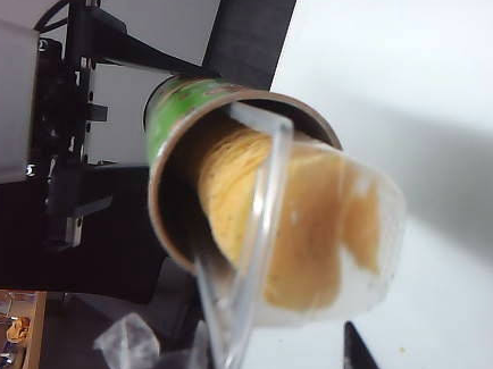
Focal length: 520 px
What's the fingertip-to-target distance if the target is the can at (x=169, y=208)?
about 9.9cm

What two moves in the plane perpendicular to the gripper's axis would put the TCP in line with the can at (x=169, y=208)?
left: 4.6cm, then down: 3.9cm

